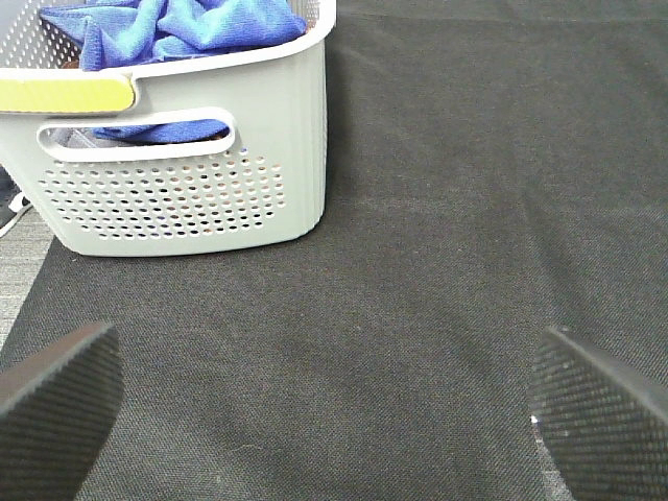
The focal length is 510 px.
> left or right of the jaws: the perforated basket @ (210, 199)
Left.
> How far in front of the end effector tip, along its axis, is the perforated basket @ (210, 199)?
10.5in.
